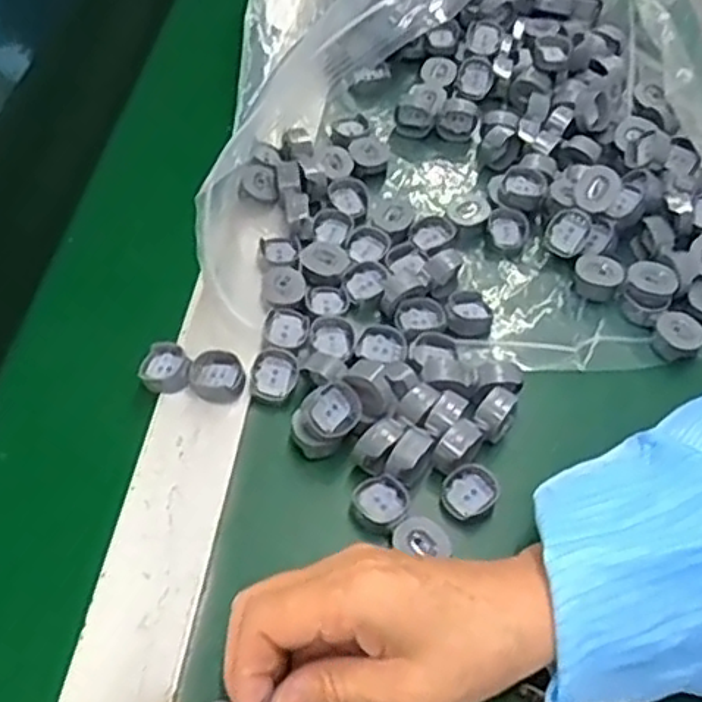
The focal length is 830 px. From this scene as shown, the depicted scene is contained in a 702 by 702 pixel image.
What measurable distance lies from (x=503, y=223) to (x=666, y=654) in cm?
28.6

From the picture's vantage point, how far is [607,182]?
0.503 meters

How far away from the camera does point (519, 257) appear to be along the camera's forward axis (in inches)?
20.57

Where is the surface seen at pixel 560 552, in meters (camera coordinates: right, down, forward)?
(0.082, 0.080, 0.326)

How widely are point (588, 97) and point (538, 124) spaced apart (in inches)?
1.42

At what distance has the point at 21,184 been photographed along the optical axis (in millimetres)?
1010

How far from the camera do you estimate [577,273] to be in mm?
503

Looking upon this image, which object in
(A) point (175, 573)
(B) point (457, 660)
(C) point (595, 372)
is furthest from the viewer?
(C) point (595, 372)

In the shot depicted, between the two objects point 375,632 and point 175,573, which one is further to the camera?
point 175,573

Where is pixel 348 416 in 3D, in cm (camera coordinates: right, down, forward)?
(-0.1, 3.3, 42.2)

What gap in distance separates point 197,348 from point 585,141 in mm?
287

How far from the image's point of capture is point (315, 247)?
0.501 m

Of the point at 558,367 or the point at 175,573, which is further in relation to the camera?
the point at 558,367

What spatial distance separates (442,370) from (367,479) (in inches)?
2.79

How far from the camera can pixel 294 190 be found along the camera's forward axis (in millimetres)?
518

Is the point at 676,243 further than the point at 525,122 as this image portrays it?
No

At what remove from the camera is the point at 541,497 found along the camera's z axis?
37.2cm

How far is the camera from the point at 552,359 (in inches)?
18.77

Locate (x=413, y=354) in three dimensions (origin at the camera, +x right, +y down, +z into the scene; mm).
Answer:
(35, 2, 464)

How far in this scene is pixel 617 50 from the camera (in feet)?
2.036

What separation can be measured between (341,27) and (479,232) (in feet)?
0.592

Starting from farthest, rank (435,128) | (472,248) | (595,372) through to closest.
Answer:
(435,128) > (472,248) > (595,372)

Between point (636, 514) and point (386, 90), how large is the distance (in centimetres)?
38.2
